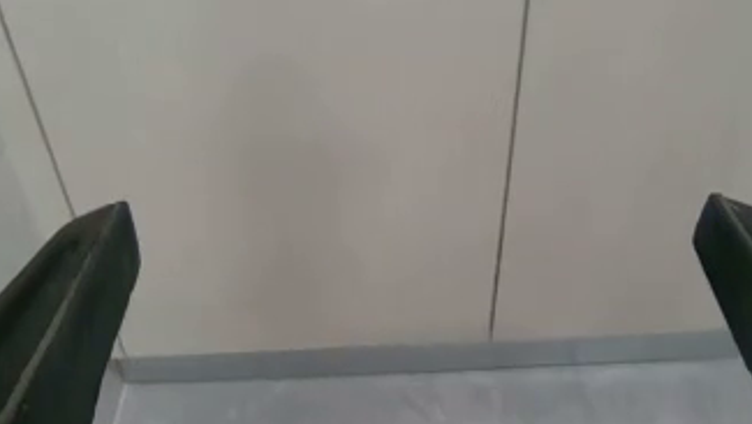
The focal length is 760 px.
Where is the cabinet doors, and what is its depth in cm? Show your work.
Position in the image: (322, 42)
Opposite edges: (42, 93), (512, 93)
Size in pixels = 512 - 42 = 470 px
Real size: about 38.4 cm
Distance from the camera = focal length * real size / size in pixels = 760 * 38.4 / 470 = 62.1 cm
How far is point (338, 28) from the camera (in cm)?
58.2
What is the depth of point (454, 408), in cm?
89.0
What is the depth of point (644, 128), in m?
0.657
